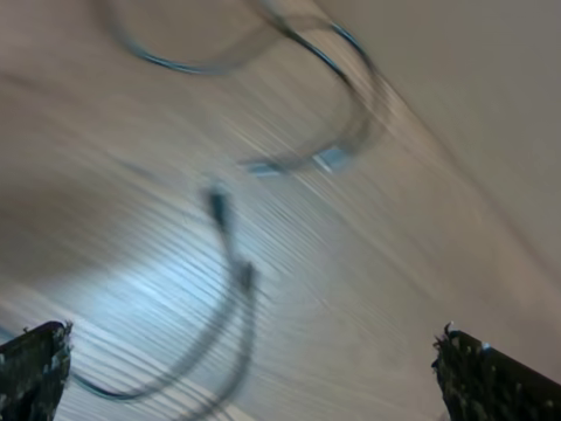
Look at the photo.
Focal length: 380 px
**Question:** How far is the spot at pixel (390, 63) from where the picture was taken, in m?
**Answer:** 0.427 m.

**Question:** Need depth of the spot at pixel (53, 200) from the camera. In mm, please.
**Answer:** 279 mm.

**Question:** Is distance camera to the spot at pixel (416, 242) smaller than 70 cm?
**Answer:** Yes.

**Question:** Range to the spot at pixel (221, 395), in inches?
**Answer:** 13.3 in.

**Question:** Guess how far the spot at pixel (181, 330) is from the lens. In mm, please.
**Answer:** 322 mm.

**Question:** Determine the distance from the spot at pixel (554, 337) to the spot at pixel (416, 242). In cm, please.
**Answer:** 32.4 cm.

